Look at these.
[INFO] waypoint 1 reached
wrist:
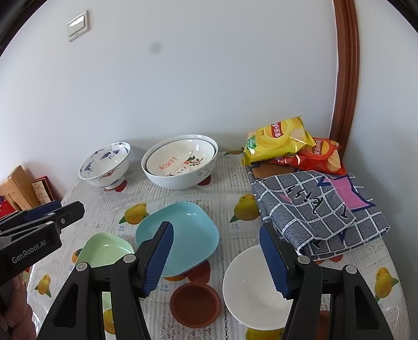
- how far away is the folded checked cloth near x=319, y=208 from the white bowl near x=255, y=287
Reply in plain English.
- The direct distance between the white bowl near x=255, y=287 and the folded checked cloth near x=319, y=208 works out to 19.3 centimeters.
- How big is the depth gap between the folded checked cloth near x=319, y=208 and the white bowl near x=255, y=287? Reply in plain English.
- The distance from the camera to the folded checked cloth near x=319, y=208 exceeds that to the white bowl near x=255, y=287 by 7.5 centimeters.
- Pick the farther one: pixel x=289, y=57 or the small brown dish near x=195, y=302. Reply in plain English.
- When pixel x=289, y=57 and the small brown dish near x=195, y=302 are compared by camera distance, the farther is pixel x=289, y=57.
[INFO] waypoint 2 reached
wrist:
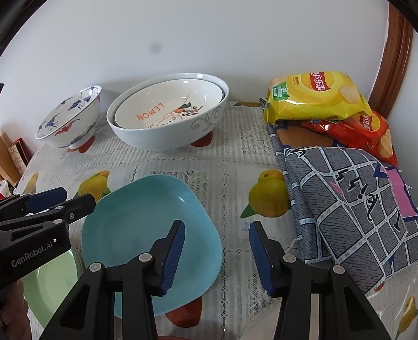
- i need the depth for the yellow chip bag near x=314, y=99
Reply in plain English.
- The camera sees the yellow chip bag near x=314, y=99 at a depth of 21.4 centimeters.
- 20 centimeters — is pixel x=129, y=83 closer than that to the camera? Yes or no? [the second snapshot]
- no
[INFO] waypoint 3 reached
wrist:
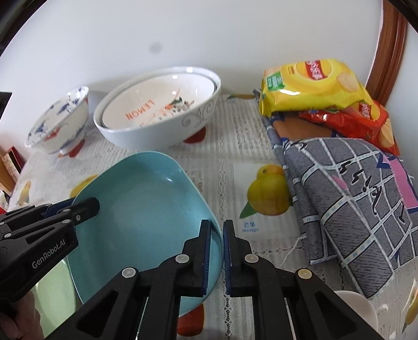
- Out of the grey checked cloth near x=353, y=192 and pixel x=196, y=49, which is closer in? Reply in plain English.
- Between the grey checked cloth near x=353, y=192 and pixel x=196, y=49, the one that comes first in depth is the grey checked cloth near x=353, y=192.
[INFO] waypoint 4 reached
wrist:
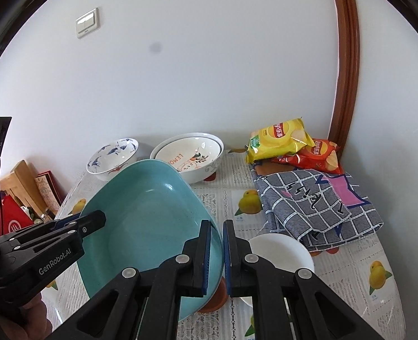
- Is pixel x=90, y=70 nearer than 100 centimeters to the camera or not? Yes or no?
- yes
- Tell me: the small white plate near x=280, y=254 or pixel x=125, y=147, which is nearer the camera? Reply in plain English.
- Between pixel x=125, y=147 and the small white plate near x=280, y=254, the nearer to the camera turns out to be the small white plate near x=280, y=254.
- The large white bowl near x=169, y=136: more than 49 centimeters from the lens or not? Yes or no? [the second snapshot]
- no
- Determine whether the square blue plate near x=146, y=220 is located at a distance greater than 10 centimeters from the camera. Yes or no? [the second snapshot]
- yes
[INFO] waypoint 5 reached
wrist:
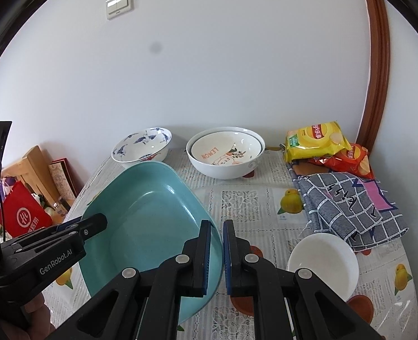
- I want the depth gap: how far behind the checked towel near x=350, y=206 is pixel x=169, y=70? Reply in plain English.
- Depth-wise, pixel x=169, y=70 exceeds the checked towel near x=350, y=206 by 16.2 centimeters.
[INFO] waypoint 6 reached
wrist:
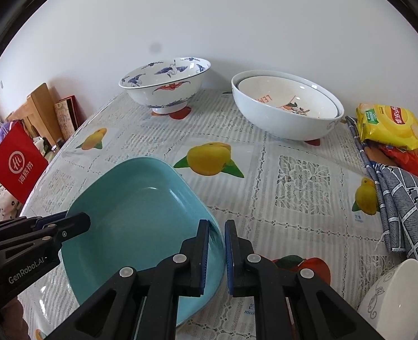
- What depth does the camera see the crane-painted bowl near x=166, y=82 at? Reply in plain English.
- The crane-painted bowl near x=166, y=82 is at a depth of 23.3 centimeters.
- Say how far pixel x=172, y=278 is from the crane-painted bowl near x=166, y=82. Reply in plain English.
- The 3D distance between pixel x=172, y=278 and the crane-painted bowl near x=166, y=82 comes to 25.2 centimeters.
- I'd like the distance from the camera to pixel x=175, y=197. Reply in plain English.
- The distance from the camera to pixel x=175, y=197 comes out to 14.4 centimeters.
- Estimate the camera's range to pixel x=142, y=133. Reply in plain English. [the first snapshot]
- The depth of pixel x=142, y=133 is 51.6 centimeters.
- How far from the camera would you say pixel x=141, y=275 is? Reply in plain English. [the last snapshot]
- Pixel x=141, y=275 has a depth from the camera of 6.3 centimeters.
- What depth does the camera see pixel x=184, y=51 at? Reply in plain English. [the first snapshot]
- The camera is separated from pixel x=184, y=51 by 38.4 centimeters.
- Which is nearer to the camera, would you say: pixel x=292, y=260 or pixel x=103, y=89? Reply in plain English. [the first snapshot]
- Of pixel x=103, y=89 and pixel x=292, y=260, the one nearer the lens is pixel x=292, y=260.
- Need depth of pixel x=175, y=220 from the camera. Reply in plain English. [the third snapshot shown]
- The distance between the lens and pixel x=175, y=220 is 13.7 centimeters.
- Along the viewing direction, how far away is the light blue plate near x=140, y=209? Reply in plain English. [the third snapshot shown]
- The distance from the camera to the light blue plate near x=140, y=209 comes out to 14.5 centimeters.
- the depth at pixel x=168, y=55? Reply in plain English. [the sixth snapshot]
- Seen from the camera, pixel x=168, y=55 lies at a depth of 35.8 centimeters.
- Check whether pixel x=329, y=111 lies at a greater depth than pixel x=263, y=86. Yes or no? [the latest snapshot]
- no
